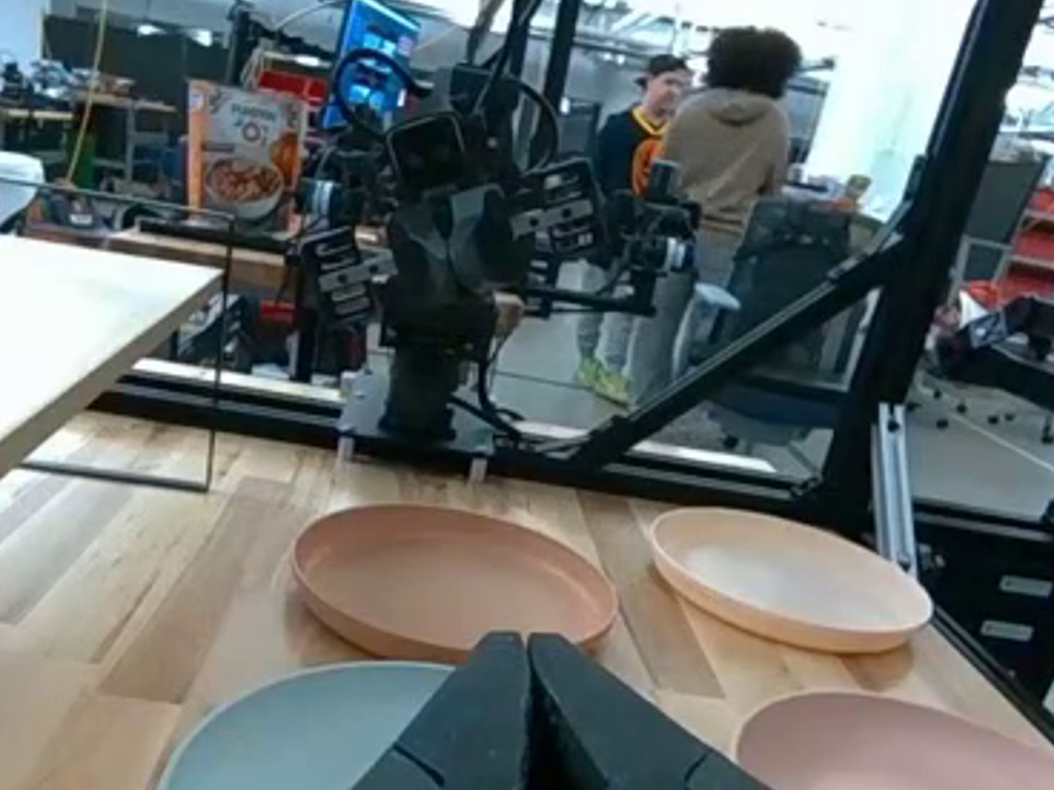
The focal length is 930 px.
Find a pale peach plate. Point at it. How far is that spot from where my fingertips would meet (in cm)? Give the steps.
Where the fingertips would meet: pixel (535, 675), depth: about 11.0 cm
Pale peach plate: pixel (771, 573), depth: about 67.5 cm
Forward = object depth - fingertip depth = 67.5 - 11.0 = 56.5 cm
Right of the fingertips: about 22.5 cm
Down from the fingertips: about 2.5 cm
Distance = sqrt(forward^2 + right^2 + down^2) = sqrt(56.5^2 + 22.5^2 + 2.5^2) = 60.9 cm
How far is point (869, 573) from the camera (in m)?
0.680
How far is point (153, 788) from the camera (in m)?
0.364
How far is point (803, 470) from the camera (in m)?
0.858
